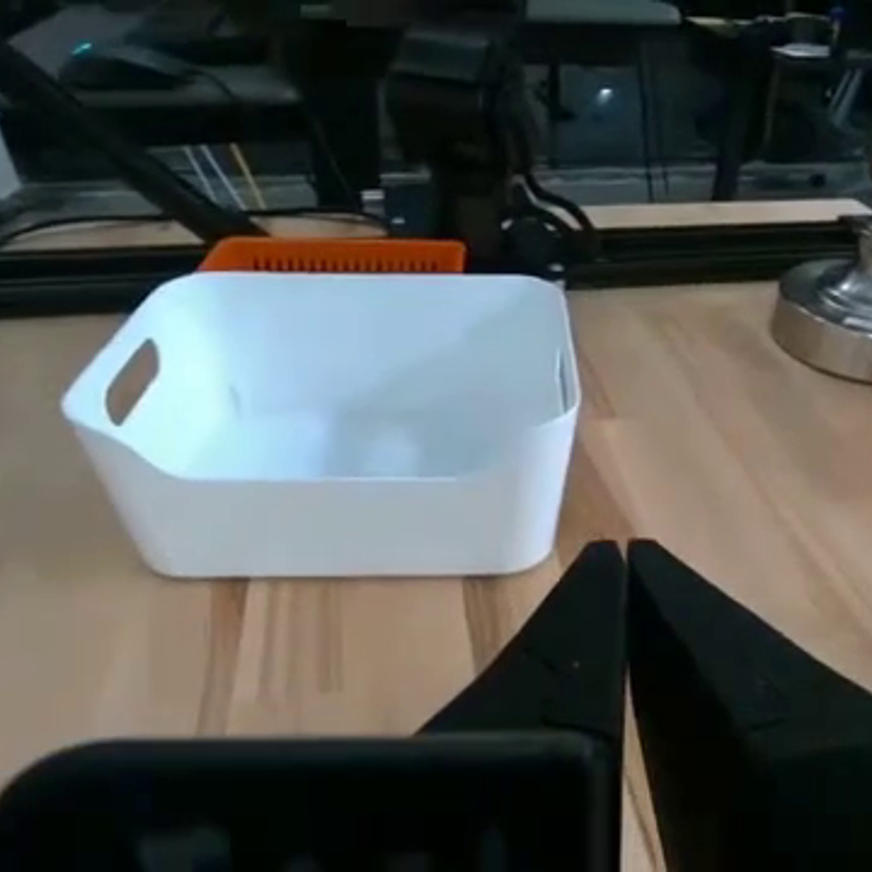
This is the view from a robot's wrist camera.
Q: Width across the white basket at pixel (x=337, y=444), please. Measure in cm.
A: 18.3
